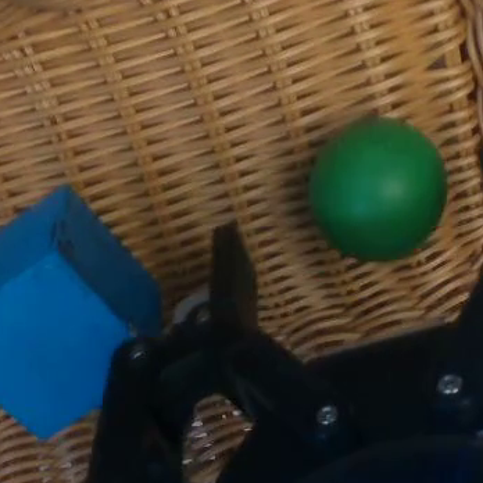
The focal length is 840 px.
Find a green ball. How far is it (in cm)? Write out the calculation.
Location: (379, 186)
Edge pixels: (378, 117), (378, 260)
Size in the image = 260 - 117 = 143 px
Physical size ≈ 4.4 cm
Depth = focal length × physical size / size in the image = 840 × 4.4 / 143 = 25.8 cm
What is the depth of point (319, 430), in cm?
13.7
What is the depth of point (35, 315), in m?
0.242
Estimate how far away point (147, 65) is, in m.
0.267
